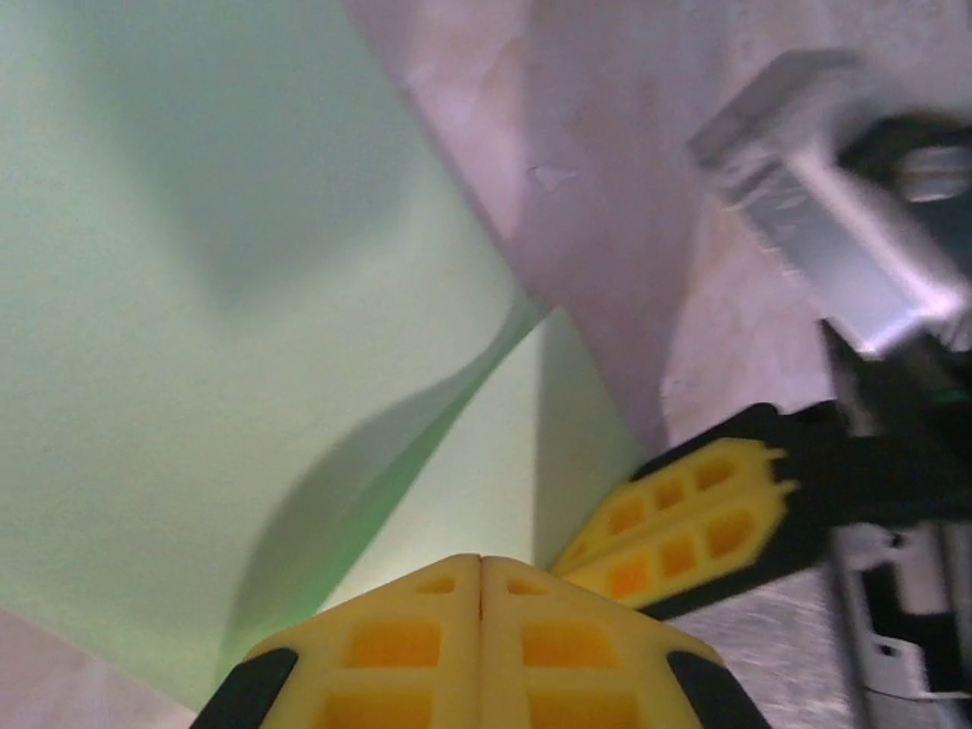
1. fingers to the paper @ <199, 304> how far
62 mm
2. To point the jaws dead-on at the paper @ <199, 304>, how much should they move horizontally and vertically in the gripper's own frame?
44 mm left / 40 mm up
